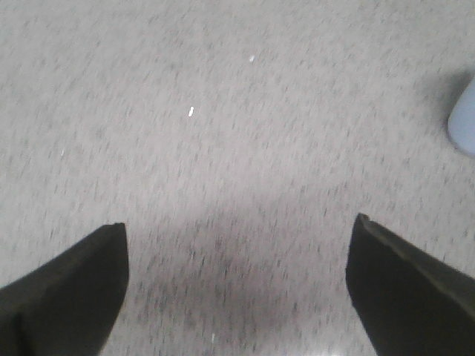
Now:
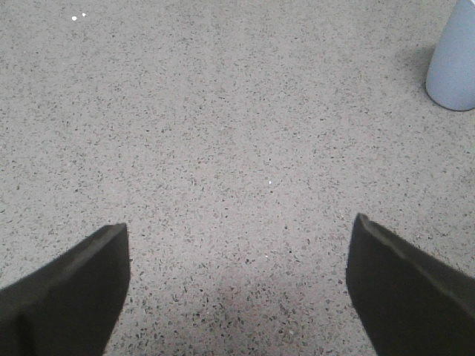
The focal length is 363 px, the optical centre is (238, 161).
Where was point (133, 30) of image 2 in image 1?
[115, 54]
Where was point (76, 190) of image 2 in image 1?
hidden
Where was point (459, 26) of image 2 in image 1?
out of view
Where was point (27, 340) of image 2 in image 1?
on the gripper
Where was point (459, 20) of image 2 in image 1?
out of view
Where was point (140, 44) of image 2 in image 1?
[123, 75]
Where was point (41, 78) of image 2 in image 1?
[12, 124]
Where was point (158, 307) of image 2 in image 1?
out of view
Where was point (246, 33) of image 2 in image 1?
[245, 57]
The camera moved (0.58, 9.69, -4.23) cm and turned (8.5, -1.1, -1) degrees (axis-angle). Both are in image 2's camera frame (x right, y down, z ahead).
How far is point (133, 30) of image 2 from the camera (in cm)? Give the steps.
In image 1: (115, 54)
Lens distortion: small
Corrected for the turn = (115, 54) rotated by (-8.5, 1.1, 1) degrees = (128, 109)
Shift in y = 109 - 30 = 79 px
Pixels from centre = 109 - 161 = -52 px
Depth = (focal length * move down - pixels from centre * move ahead) / shift = (363 * 9.69 - (-52) * (-4.23)) / 79 = (3517.47 - 219.96) / 79 = 3297.51 / 79 = 41.7 cm
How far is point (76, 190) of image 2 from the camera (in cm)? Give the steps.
In image 1: hidden, so can't triangulate
Depth: about 30.3 cm
